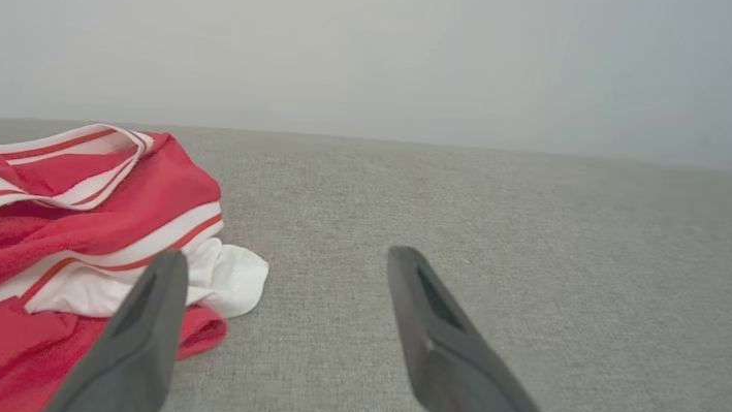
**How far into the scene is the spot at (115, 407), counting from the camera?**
7 cm

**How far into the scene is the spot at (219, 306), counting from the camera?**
24 cm

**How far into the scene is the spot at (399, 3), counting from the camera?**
53 cm

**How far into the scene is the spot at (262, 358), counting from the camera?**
23 cm

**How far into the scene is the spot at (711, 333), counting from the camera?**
29 cm

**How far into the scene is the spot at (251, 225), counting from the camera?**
30 cm

